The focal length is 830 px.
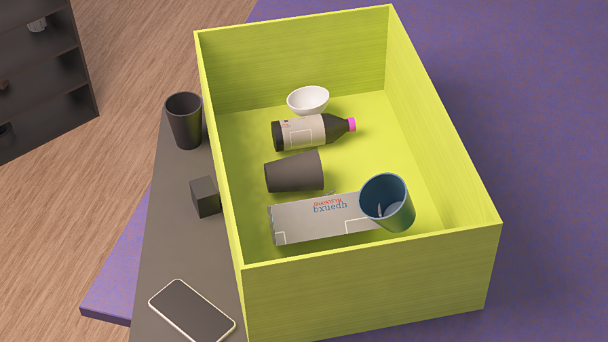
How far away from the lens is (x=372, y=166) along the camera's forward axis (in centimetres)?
163.9

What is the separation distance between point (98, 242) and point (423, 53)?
133.5cm

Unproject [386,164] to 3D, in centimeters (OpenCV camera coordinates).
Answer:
(16.4, -1.3, 164.3)

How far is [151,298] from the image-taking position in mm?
1418

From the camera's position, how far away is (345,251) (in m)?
1.211

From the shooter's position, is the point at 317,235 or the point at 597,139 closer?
the point at 317,235

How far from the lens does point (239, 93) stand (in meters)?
1.730

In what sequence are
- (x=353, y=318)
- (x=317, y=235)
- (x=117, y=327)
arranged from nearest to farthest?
1. (x=353, y=318)
2. (x=317, y=235)
3. (x=117, y=327)

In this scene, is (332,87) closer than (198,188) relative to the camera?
No

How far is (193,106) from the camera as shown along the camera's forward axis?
1675 mm

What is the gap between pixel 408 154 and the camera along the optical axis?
166.2 centimetres

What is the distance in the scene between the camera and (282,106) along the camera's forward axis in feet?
5.816

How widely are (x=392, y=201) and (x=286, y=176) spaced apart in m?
0.208

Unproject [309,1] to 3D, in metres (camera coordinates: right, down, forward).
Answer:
(0.014, -0.425, 2.062)

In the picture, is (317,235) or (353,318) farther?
(317,235)

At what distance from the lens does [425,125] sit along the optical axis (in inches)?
60.45

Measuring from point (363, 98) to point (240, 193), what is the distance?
0.373 m

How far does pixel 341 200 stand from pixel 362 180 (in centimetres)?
17.4

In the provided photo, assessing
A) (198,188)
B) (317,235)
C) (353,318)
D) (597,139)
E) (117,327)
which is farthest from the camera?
(117,327)

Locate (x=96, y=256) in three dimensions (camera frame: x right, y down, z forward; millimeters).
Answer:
(-667, 274, 2657)

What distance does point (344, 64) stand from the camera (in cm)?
173.4

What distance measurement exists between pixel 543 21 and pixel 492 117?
0.387 metres

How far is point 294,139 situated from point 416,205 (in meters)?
0.276
